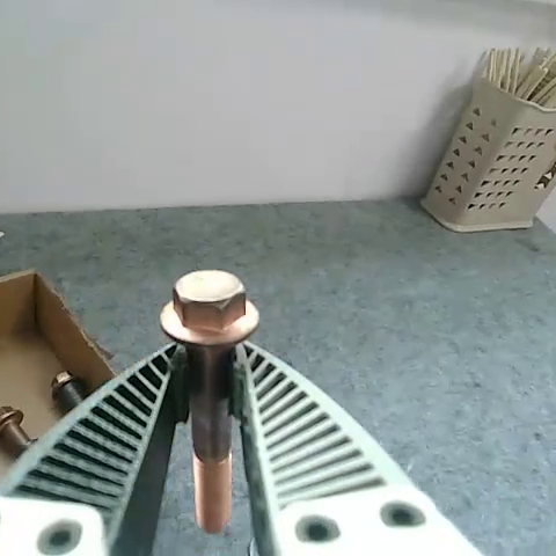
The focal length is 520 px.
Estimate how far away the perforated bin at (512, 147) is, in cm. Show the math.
Real size: about 16.3 cm
Opposite edges: (475, 231), (534, 104)
Apparent size = sqrt((534 - 475)^2 + (231 - 104)^2) = 140 px
Depth = focal length * real size / apparent size = 520 * 16.3 / 140 = 60.5 cm
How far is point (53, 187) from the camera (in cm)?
48.0
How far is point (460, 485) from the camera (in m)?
0.36
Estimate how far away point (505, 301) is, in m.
0.54
